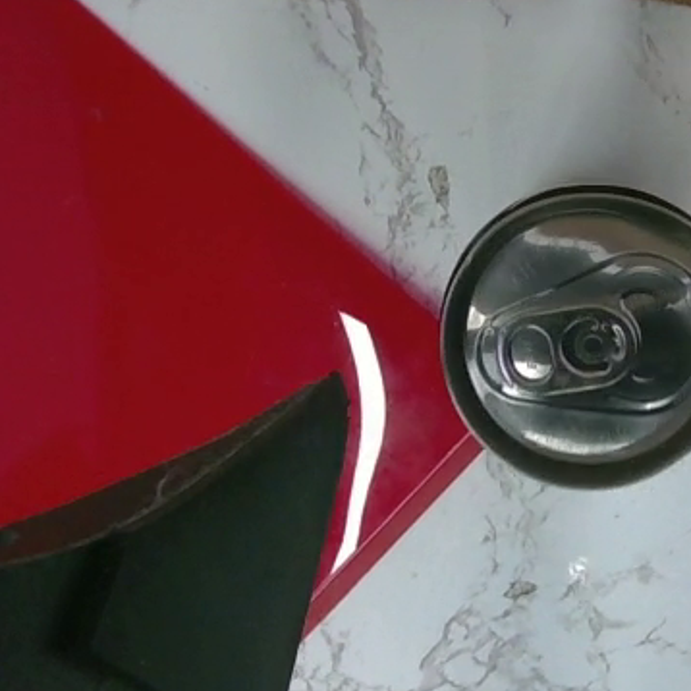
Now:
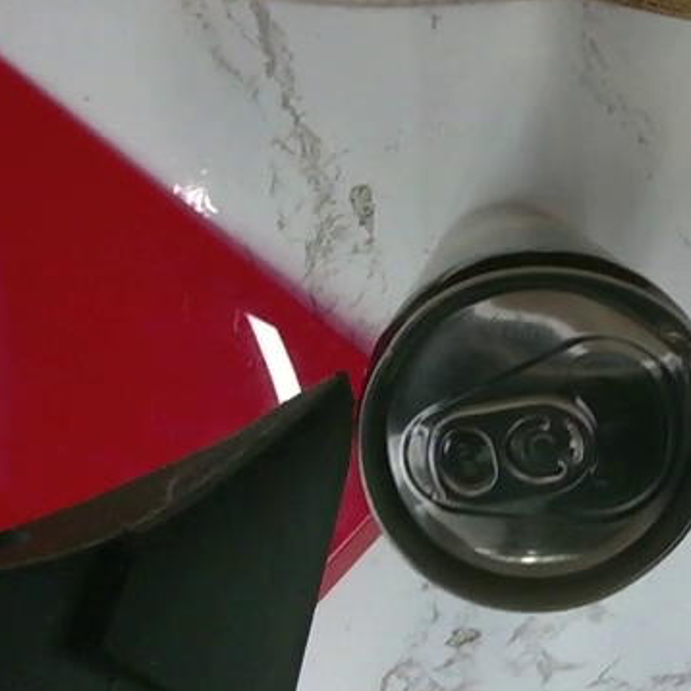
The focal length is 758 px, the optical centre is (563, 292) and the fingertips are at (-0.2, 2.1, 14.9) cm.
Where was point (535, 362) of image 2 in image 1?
[588, 273]
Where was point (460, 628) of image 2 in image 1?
[517, 581]
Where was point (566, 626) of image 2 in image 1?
[616, 584]
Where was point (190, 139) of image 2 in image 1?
[291, 123]
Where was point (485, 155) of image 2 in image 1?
[549, 140]
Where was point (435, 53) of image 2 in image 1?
[505, 46]
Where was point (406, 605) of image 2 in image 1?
[468, 555]
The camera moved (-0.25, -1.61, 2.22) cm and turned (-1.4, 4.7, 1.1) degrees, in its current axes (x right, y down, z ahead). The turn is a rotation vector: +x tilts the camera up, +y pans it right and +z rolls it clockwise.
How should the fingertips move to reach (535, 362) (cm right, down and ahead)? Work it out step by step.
Same point in image 1: (588, 273)
Lens distortion: small
With the camera's turn undone = (588, 273) rotated by (1.4, -4.7, -1.1) degrees = (525, 255)
Parallax in y = 255 - 362 = -107 px
Pixels from centre = 255 - 292 = -37 px
Depth = (focal length * move down - pixels from centre * move ahead) / parallax = (758 * (-1.61) - (-37) * 2.22) / (-107) = (-1220.38 - (-82.14)) / (-107) = -1138.24 / (-107) = 10.6 cm
Right of the camera = (x - centre x) * depth / focal length = (535 - 563) * 10.6 / 758 = -0.4 cm
Down from the camera = (y - centre y) * depth / focal length = (362 - 292) * 10.6 / 758 = 1.0 cm
From the fingertips = (right, down, depth) - fingertips = (-0.4, 1.0, 10.6) - (-0.2, 2.1, 14.9) = (-0.2, -1.1, -4.3) cm
Between the fingers? no
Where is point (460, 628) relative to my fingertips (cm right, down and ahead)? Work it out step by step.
Same point in image 1: (517, 581)
Lens distortion: small
With the camera's turn undone = (517, 581) rotated by (1.4, -4.7, -1.1) degrees = (460, 564)
Parallax in y = 564 - 628 = -64 px
Pixels from centre = 564 - 292 = 272 px
Depth = (focal length * move down - pixels from centre * move ahead) / parallax = (758 * (-1.61) - 272 * 2.22) / (-64) = (-1220.38 - 603.84) / (-64) = -1824.22 / (-64) = 28.5 cm
Right of the camera = (x - centre x) * depth / focal length = (460 - 563) * 28.5 / 758 = -3.9 cm
Down from the camera = (y - centre y) * depth / focal length = (628 - 292) * 28.5 / 758 = 12.6 cm
From the fingertips = (right, down, depth) - fingertips = (-3.9, 12.6, 28.5) - (-0.2, 2.1, 14.9) = (-3.7, 10.5, 13.6) cm
Between the fingers? no
